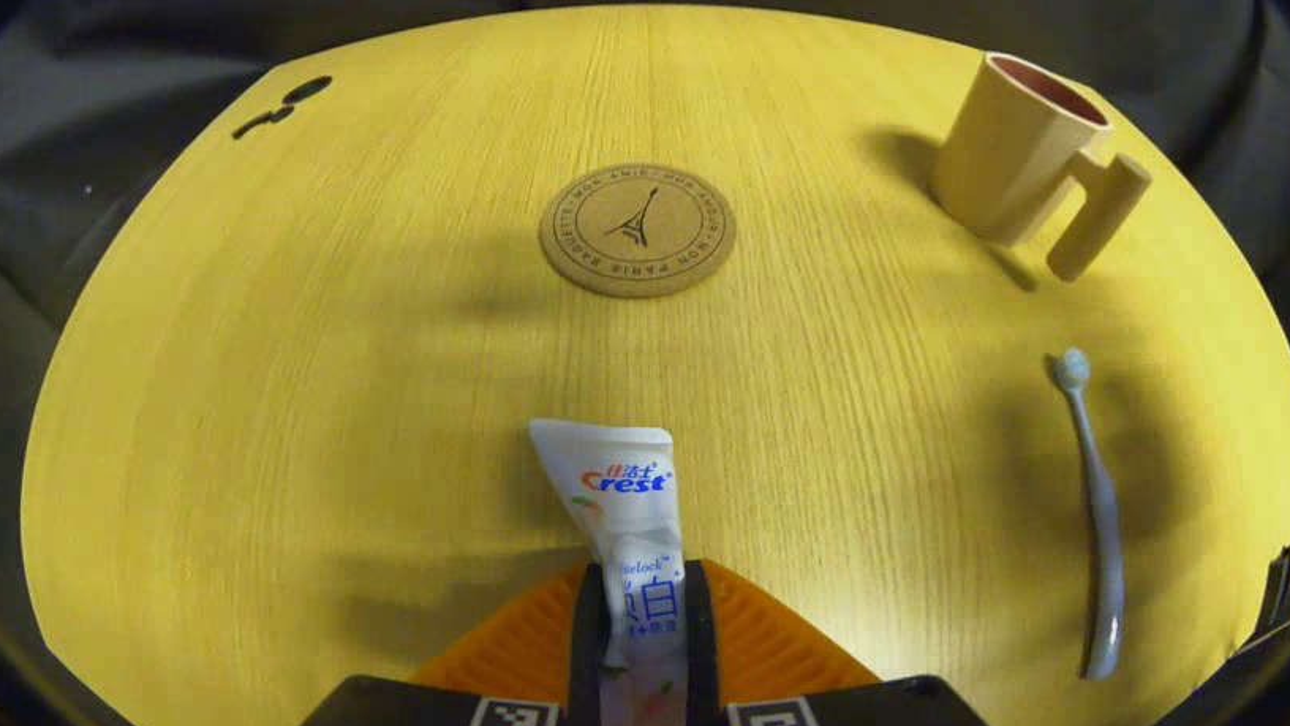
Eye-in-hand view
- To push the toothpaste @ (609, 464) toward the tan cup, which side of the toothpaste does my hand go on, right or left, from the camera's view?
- left
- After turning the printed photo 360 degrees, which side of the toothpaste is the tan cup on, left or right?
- right
